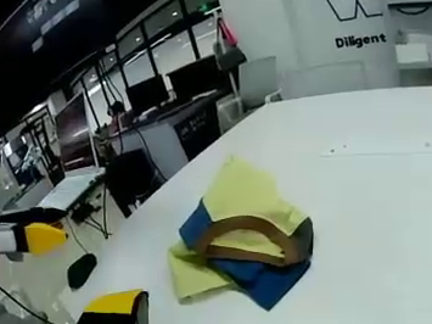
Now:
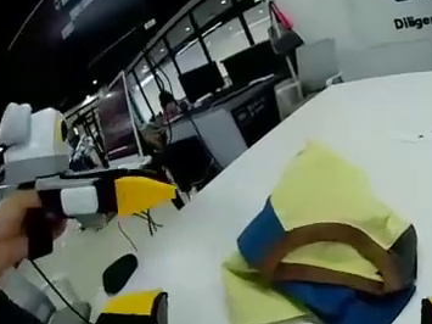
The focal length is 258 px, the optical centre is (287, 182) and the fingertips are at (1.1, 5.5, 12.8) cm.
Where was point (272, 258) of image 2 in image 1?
[204, 242]
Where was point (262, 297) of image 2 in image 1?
[198, 273]
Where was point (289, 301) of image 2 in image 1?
[217, 274]
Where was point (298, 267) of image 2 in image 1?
[223, 249]
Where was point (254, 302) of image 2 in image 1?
[192, 277]
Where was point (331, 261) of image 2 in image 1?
[247, 244]
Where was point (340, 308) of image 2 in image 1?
[253, 277]
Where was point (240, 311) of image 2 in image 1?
[182, 284]
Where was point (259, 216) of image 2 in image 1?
[195, 211]
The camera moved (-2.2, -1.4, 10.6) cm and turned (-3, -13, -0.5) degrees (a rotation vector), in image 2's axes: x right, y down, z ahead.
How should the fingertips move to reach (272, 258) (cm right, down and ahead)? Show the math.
Match in image 1: (204, 242)
Lens distortion: small
With the camera's turn undone = (204, 242) rotated by (3, 13, 0.5) degrees = (265, 225)
Disparity in y = 225 - 258 = -33 px
Pixels from centre = 225 - 182 = 43 px
Depth = (focal length · move down - pixels from centre · move ahead) / disparity = (258 · (-1.4) - 43 · 10.6) / (-33) = (-361.2 - 455.8) / (-33) = -817 / (-33) = 24.8 cm
Right of the camera ≈ -1.6 cm
Down from the camera ≈ 7.6 cm
From the fingertips = (right, down, depth) - fingertips = (-1.6, 7.6, 24.8) - (1.1, 5.5, 12.8) = (-2.7, 2.1, 12.0) cm
Between the fingers? no
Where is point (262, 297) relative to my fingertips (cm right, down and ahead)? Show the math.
Match in image 1: (198, 273)
Lens distortion: large, but it has little effect on this depth
With the camera's turn undone = (198, 273) rotated by (3, 13, 0.5) degrees = (260, 253)
Disparity in y = 253 - 297 = -44 px
Pixels from centre = 253 - 182 = 71 px
Depth = (focal length · move down - pixels from centre · move ahead) / disparity = (258 · (-1.4) - 71 · 10.6) / (-44) = (-361.2 - 752.6) / (-44) = -1113.8 / (-44) = 25.3 cm
Right of the camera ≈ -2.7 cm
Down from the camera ≈ 12.2 cm
From the fingertips = (right, down, depth) - fingertips = (-2.7, 12.2, 25.3) - (1.1, 5.5, 12.8) = (-3.8, 6.7, 12.5) cm
Between the fingers? no
